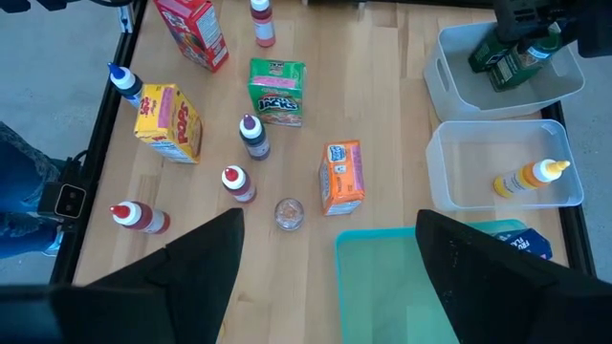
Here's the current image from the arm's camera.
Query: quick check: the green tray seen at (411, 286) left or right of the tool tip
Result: Should be right.
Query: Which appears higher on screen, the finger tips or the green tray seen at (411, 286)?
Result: In the image, the finger tips appear higher than the green tray seen at (411, 286).
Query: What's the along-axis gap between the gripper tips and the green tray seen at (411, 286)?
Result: 0.258 metres.
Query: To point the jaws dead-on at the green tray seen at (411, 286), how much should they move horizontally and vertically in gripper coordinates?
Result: You'd move 0.141 metres to the right and 0.254 metres down.
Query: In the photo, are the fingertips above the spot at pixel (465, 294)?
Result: Yes.
